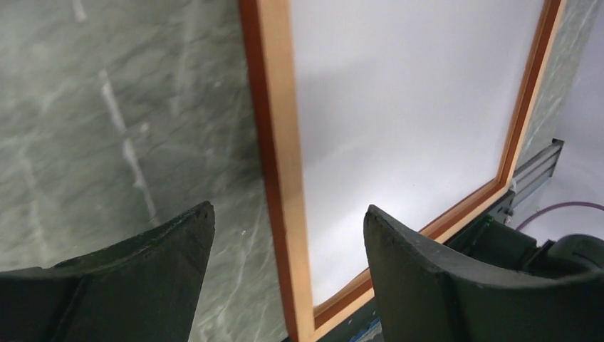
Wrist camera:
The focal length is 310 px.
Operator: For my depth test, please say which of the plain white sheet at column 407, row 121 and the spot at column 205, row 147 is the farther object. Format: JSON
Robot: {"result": "plain white sheet at column 407, row 121"}
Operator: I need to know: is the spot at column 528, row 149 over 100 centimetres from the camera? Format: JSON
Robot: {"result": false}
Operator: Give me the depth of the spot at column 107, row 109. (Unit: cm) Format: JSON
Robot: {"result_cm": 11.8}
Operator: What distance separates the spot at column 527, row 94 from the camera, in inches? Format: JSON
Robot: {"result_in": 13.7}
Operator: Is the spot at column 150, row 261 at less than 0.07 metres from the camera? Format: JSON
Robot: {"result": false}
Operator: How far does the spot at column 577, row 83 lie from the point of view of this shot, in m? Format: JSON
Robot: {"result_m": 0.476}
